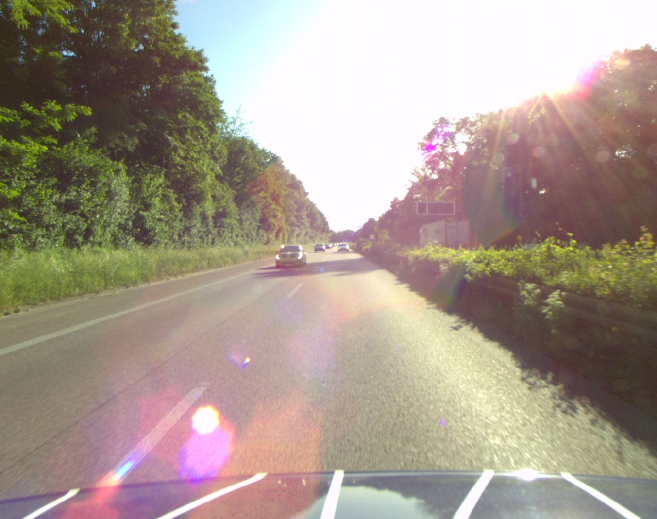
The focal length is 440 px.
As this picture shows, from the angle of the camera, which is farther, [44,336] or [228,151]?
[228,151]

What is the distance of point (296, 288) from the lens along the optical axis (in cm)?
1587

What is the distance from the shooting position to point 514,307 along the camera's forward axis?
8707 millimetres

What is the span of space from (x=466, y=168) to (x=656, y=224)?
42899mm

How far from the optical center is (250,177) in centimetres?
6086

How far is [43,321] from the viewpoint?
10524 millimetres

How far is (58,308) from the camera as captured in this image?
1297 centimetres

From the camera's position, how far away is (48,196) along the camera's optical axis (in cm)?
1911

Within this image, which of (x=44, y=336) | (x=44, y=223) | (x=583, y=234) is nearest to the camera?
(x=44, y=336)

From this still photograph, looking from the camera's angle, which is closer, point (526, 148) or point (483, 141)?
point (526, 148)

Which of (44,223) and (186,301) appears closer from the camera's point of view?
(186,301)

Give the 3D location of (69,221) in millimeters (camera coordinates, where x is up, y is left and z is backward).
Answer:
(1707, 11524, -20034)

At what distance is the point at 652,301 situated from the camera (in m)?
4.55

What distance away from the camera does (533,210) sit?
45492mm

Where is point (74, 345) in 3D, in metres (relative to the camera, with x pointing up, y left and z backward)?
(-1.49, 4.41, -7.85)

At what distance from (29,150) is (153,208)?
420 inches

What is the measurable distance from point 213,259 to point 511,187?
45508 mm

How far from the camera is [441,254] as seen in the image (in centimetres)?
1587

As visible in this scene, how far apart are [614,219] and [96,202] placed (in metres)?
33.2

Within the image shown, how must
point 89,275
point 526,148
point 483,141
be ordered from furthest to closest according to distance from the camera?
point 483,141, point 526,148, point 89,275

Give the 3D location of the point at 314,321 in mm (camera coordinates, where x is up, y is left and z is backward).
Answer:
(-1304, 281, -9356)

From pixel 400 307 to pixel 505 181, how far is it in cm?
5132

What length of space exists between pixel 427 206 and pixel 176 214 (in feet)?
129
